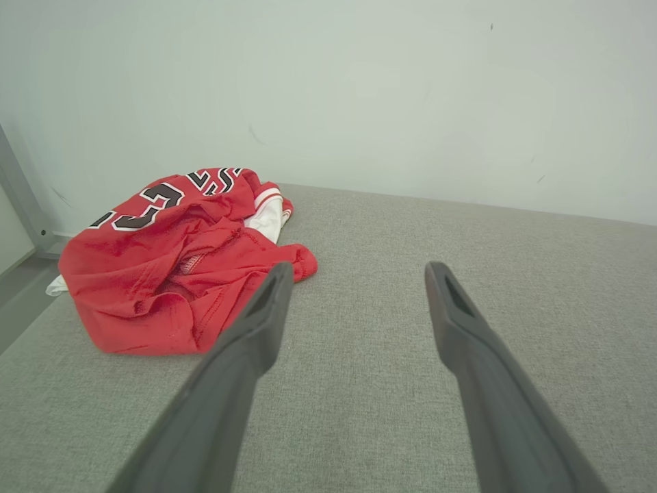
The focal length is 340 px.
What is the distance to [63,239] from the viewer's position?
838 millimetres

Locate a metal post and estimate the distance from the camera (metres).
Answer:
[7,177], 0.699 metres

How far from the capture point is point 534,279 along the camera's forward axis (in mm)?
338

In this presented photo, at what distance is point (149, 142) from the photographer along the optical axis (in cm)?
67.3

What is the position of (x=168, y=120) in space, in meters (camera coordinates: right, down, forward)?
(-0.298, -0.235, 0.643)

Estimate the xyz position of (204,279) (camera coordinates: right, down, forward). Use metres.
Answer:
(-0.107, 0.029, 0.302)

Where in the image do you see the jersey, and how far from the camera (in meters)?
(178, 273), 0.318 meters

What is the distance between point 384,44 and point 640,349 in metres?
0.526

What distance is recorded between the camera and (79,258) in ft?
0.999

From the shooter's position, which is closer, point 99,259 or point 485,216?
point 99,259

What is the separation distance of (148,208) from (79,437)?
0.694ft

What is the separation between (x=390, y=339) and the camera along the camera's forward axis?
0.276 meters

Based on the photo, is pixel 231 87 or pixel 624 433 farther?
pixel 231 87

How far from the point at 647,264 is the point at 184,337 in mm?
515

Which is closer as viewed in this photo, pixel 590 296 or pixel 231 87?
pixel 590 296

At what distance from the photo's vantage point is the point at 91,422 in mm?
233

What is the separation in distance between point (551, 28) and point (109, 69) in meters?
0.744

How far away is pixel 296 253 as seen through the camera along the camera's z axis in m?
0.336

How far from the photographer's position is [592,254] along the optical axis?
38.7 centimetres
